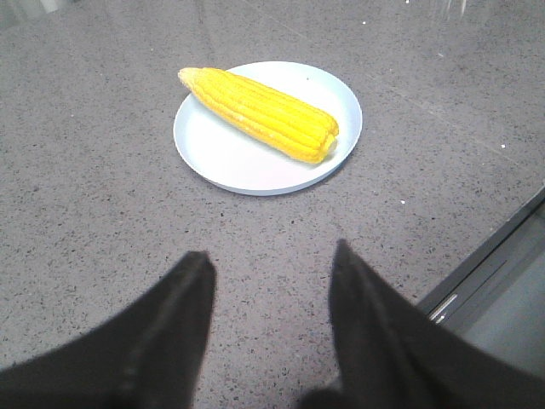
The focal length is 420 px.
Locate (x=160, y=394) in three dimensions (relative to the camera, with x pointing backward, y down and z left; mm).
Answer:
(-75, 37, 20)

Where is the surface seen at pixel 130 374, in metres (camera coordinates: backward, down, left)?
(-0.065, 0.029, 0.022)

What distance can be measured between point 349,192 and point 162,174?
17.5cm

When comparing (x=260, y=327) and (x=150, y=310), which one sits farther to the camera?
(x=260, y=327)

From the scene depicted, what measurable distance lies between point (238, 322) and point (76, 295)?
0.425 feet

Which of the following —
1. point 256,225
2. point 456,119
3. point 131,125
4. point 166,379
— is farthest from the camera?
point 131,125

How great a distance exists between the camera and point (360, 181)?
37.0 centimetres

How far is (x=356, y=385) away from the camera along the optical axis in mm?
94

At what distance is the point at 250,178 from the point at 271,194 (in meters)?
0.029

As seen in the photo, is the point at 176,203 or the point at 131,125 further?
the point at 131,125

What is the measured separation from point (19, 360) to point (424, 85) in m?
0.433

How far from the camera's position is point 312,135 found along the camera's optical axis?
0.359 meters

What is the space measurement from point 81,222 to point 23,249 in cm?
4.9

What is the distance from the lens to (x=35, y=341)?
0.996 ft

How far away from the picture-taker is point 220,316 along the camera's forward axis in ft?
0.994

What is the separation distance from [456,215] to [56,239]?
33.4 centimetres

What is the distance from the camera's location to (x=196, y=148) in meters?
0.404

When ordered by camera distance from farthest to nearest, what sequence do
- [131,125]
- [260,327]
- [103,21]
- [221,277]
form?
[103,21]
[131,125]
[221,277]
[260,327]

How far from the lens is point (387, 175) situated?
0.371 metres

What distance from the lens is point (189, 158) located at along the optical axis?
15.23 inches

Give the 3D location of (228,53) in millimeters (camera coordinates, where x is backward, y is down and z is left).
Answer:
(-513, -162, 55)

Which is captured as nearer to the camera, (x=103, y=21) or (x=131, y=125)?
(x=131, y=125)

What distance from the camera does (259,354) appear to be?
0.933 ft
